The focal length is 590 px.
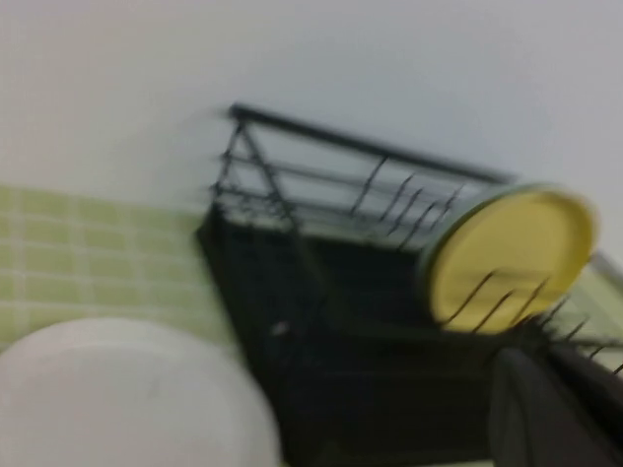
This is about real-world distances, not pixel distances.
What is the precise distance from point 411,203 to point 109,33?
0.384 metres

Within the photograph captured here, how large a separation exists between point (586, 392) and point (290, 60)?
0.484 m

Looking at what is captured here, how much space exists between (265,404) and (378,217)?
334 mm

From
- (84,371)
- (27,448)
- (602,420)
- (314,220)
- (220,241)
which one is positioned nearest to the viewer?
(602,420)

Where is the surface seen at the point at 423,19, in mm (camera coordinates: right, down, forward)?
(103, -198, 557)

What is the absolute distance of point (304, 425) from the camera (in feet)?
1.370

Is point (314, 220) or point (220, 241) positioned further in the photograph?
point (314, 220)

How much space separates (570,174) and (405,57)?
319 mm

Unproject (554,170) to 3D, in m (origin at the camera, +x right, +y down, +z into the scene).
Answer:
(0.303, -0.078, 0.752)

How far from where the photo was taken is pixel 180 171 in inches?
22.98

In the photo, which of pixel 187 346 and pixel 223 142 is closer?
pixel 187 346

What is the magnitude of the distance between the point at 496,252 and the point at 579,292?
374 mm

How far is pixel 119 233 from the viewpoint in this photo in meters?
0.532

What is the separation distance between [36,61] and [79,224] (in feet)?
0.447

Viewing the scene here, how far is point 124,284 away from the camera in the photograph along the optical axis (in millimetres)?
483

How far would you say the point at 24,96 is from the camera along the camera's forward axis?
0.487m

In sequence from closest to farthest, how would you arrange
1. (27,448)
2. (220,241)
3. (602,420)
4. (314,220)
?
(602,420) → (27,448) → (220,241) → (314,220)

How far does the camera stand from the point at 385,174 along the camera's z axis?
67.6 cm

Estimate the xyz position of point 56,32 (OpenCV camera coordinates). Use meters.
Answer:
(-0.196, -0.155, 0.463)

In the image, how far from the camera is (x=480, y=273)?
22.29 inches

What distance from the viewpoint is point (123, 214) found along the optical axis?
557 millimetres

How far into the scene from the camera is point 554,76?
65.3 centimetres
